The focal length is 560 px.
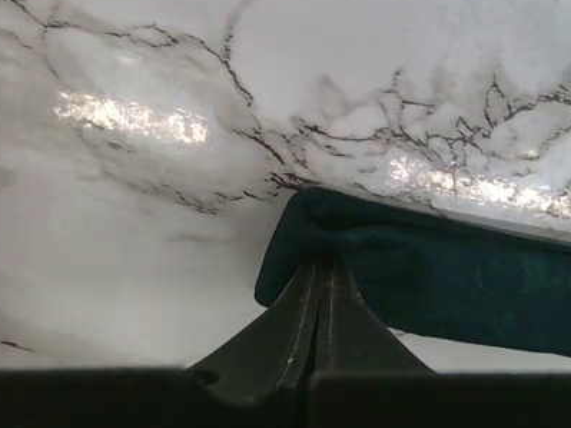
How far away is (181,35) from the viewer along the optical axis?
0.133 m

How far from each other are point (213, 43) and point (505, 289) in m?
0.105

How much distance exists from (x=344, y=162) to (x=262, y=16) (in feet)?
0.135

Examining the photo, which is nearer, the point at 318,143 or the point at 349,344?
the point at 349,344

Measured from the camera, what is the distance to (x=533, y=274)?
0.510ft

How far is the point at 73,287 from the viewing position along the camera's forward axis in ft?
0.531

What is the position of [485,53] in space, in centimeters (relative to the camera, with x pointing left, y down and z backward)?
(-4.9, -3.9, -13.2)

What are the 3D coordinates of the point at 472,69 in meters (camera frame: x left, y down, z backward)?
(-0.046, -0.036, -0.134)

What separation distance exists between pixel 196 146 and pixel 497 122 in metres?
0.077

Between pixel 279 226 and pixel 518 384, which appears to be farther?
pixel 279 226

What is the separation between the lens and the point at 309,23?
0.131m

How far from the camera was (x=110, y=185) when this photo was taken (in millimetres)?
149

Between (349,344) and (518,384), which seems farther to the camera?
(349,344)

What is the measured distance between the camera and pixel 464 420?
3.2 cm

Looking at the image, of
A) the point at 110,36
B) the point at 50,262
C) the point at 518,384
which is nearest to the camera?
the point at 518,384

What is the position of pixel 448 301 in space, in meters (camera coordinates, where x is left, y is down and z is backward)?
(-0.048, 0.026, -0.160)

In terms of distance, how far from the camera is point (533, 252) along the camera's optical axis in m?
0.154

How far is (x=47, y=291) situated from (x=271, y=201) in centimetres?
6.8

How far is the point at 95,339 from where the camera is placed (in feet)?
0.555

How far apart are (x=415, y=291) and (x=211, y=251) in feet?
0.193

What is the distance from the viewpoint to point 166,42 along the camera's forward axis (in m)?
0.134

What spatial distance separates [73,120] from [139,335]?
0.064m

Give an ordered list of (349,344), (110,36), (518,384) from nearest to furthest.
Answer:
(518,384) < (349,344) < (110,36)
